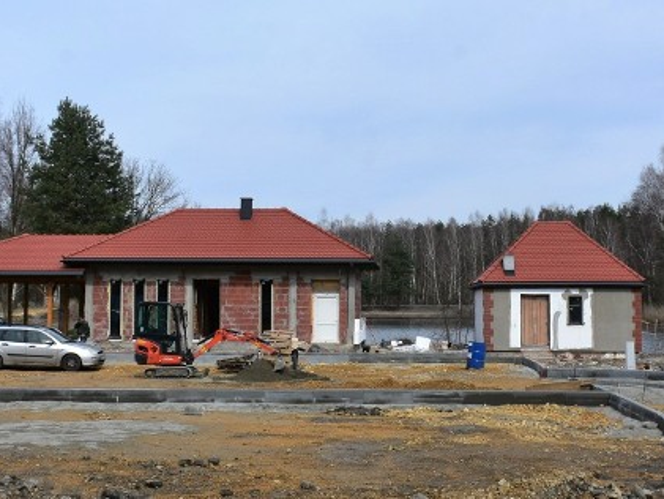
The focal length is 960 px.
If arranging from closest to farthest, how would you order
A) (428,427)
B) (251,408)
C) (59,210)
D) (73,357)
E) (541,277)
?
(428,427), (251,408), (73,357), (541,277), (59,210)

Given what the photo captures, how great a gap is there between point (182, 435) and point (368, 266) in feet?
67.3

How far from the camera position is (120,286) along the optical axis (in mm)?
35471

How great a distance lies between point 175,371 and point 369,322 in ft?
153

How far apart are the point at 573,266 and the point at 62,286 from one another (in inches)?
788

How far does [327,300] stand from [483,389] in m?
14.5

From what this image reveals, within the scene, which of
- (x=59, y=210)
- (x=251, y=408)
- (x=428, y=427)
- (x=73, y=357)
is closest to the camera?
(x=428, y=427)

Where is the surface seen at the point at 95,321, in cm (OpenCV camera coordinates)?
(-885, 268, 3544)

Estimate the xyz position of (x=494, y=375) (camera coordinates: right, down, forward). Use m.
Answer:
(4.56, 3.53, 27.03)

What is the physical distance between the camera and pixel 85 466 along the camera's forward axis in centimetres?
1183

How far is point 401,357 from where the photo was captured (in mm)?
31455

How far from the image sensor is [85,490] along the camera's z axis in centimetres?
1031

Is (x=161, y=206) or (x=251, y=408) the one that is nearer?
(x=251, y=408)

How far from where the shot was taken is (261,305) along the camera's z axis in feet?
115

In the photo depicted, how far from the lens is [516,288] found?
114 ft

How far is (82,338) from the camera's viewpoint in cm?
3378

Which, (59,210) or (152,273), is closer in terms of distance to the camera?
(152,273)

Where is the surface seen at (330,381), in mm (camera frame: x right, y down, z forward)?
(-44, 3422, 24825)

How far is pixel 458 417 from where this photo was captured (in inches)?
700

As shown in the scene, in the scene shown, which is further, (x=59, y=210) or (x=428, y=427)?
(x=59, y=210)

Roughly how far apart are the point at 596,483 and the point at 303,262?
2464 cm

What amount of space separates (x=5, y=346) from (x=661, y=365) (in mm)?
20006

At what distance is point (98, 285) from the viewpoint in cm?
3550
